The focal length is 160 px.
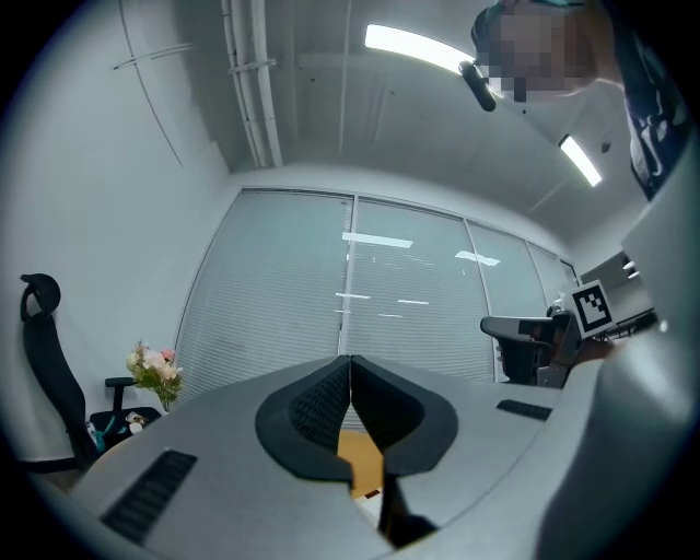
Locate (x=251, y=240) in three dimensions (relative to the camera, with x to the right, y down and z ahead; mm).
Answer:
(-727, -281, 1093)

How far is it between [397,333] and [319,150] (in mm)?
2040

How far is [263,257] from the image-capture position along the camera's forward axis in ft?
3.444

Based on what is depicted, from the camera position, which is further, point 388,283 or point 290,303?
point 388,283

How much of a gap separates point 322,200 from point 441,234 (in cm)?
105.2

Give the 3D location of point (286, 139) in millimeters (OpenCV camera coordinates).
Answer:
(-827, -1803, 1686)

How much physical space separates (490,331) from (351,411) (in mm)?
872

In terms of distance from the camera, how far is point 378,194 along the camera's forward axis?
4.529ft

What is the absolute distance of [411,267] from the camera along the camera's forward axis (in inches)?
44.28

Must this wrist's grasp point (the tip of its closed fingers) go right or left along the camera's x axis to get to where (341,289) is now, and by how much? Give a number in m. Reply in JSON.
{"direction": "left", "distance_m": 0.058}

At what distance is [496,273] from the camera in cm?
118.6

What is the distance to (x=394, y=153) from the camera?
1.749 metres

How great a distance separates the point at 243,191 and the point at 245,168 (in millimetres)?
403

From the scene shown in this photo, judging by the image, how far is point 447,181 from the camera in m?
1.664

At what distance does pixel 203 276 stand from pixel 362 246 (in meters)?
1.163

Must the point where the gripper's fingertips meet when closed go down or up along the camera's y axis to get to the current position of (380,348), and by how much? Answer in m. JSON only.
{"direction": "down", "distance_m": 0.350}

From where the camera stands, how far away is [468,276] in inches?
45.03

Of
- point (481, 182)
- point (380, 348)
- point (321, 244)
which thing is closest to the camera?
point (380, 348)

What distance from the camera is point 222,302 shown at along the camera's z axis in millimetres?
902

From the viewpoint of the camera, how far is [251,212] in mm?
1191

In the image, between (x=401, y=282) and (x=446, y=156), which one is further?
(x=446, y=156)

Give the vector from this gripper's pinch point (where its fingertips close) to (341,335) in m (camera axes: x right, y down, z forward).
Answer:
(-0.054, 0.270, 0.795)

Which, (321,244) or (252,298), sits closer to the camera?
(252,298)

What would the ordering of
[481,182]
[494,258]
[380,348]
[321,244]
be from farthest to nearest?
[481,182]
[494,258]
[321,244]
[380,348]

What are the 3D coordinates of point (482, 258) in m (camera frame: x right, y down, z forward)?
(1.184, -0.175, 1.234)

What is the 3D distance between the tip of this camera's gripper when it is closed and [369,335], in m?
0.864

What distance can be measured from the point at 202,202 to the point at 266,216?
0.605 meters
